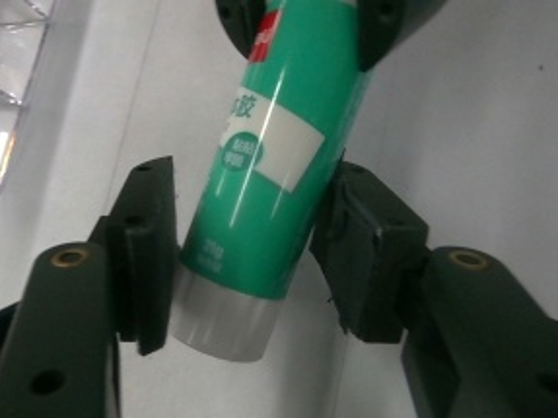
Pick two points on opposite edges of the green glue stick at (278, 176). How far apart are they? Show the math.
Real size: about 2.1 cm
Endpoints: (216, 154), (322, 192)
Size in the image = sqrt((322 - 216)^2 + (192 - 154)^2) = 113 px
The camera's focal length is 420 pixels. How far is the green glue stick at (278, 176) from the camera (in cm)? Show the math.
Distance from the camera = focal length * real size / size in the image = 420 * 2.1 / 113 = 7.8 cm
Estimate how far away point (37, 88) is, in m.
0.19
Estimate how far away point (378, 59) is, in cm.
7.8
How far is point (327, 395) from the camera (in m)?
0.11
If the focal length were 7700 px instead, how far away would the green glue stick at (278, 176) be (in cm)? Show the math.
Distance from the camera = focal length * real size / size in the image = 7700 * 2.1 / 113 = 143.1 cm
